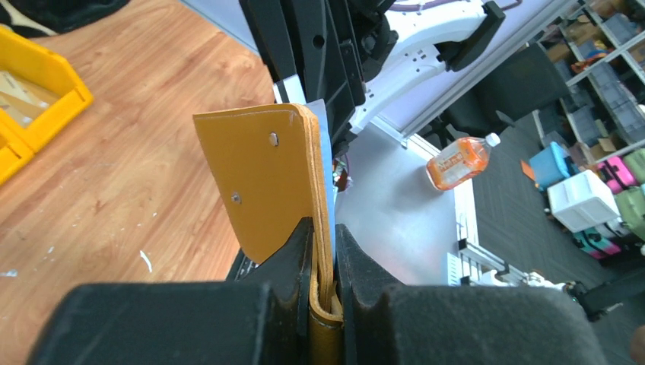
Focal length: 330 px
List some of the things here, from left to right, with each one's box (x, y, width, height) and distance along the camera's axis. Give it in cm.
- yellow plastic bin: [0, 27, 93, 157], 44.3 cm
- black office chair: [421, 44, 149, 104], 225.9 cm
- orange drink bottle: [427, 133, 73, 58], 83.5 cm
- blue plastic bin: [529, 142, 41, 48], 364.2 cm
- cardboard box: [547, 43, 24, 19], 498.6 cm
- white storage box: [548, 170, 72, 63], 310.6 cm
- gray storage bin: [554, 60, 19, 21], 483.6 cm
- gray storage bin: [571, 106, 31, 39], 411.9 cm
- gray storage bin: [578, 40, 18, 18], 467.0 cm
- gray storage bin: [589, 60, 30, 27], 416.8 cm
- cardboard box: [590, 138, 27, 22], 371.3 cm
- white storage box: [596, 217, 35, 23], 318.8 cm
- pink case: [598, 157, 41, 37], 343.2 cm
- gray storage bin: [598, 81, 32, 29], 389.6 cm
- gray storage bin: [604, 13, 33, 31], 440.4 cm

